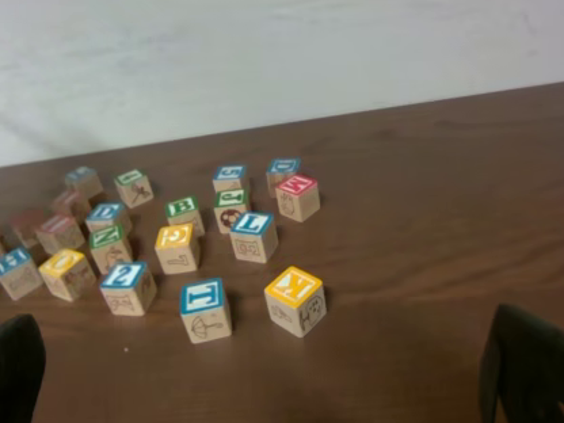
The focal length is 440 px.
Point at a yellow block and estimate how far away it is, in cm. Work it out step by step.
Pixel: (294, 284)
Endpoints: (280, 300), (307, 273)
Size in the image = √((307 − 280)² + (300 − 273)²) = 38 px
Physical size ≈ 2.7 cm
Depth = focal length × physical size ÷ size in the image = 440 × 2.7 ÷ 38 = 31.3 cm
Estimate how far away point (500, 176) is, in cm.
41.7
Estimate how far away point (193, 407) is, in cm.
26.9
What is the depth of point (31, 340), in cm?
9.0
